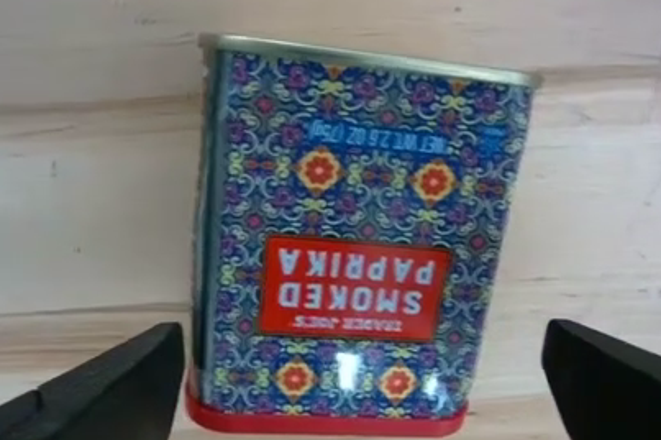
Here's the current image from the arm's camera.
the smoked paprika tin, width Roughly 6.6 centimeters.
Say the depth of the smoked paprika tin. About 11.1 centimeters.
